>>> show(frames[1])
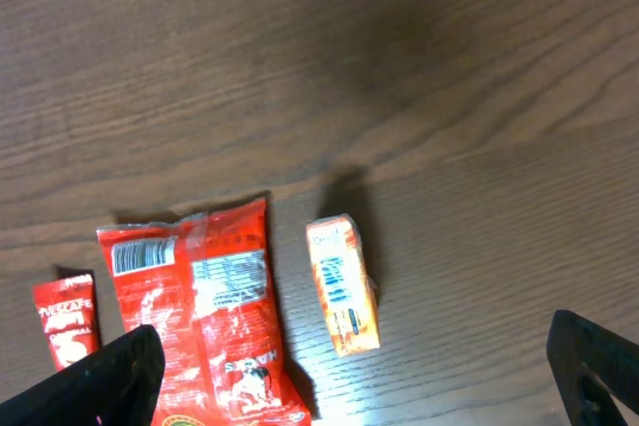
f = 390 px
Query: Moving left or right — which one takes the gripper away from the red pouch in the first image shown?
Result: right
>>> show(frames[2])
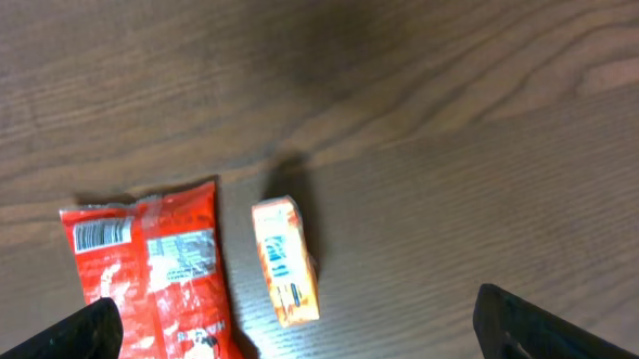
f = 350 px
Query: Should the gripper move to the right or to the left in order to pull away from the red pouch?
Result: right
